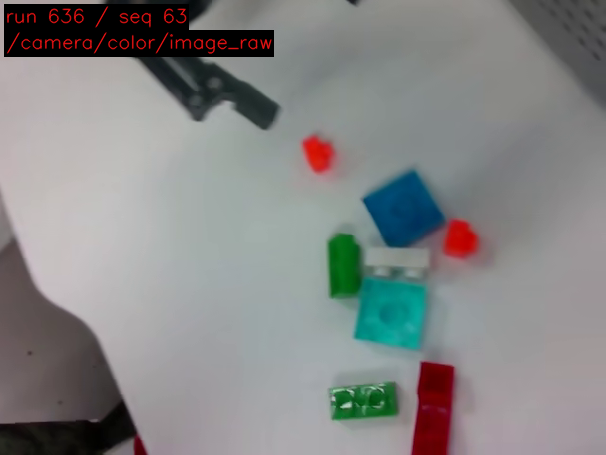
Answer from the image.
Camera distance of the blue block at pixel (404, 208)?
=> roughly 296 millimeters
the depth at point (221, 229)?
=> roughly 334 millimeters
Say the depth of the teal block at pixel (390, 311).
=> roughly 283 millimeters
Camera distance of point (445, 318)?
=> roughly 284 millimeters
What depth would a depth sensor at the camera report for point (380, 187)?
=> roughly 302 millimeters
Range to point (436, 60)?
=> roughly 324 millimeters
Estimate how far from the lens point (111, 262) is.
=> roughly 350 millimeters
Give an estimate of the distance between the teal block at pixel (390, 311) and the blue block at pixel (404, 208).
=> roughly 54 millimeters
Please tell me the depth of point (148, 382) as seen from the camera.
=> roughly 320 millimeters
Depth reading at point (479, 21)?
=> roughly 322 millimeters
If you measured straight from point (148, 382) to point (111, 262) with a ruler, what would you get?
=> roughly 78 millimeters
